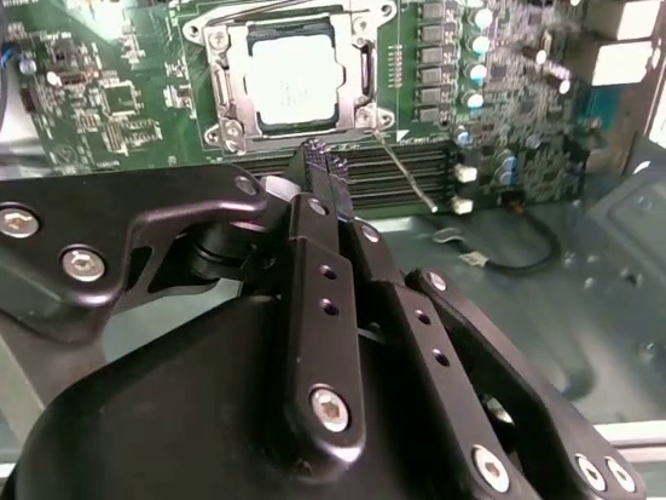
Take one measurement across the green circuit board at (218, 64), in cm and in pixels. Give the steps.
True size ≈ 26.4 cm
Edges: (12, 64), (530, 64)
Size in pixels = 530 - 12 = 518 px
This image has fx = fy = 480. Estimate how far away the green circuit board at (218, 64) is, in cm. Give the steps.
Depth = focal length · true size / size in pixels = 480 · 26.4 / 518 = 24.5 cm
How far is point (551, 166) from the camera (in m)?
0.27
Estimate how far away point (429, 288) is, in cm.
11.1
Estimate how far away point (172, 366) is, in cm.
6.7
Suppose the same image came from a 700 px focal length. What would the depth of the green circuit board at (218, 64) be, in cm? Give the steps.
Depth = focal length · true size / size in pixels = 700 · 26.4 / 518 = 35.7 cm
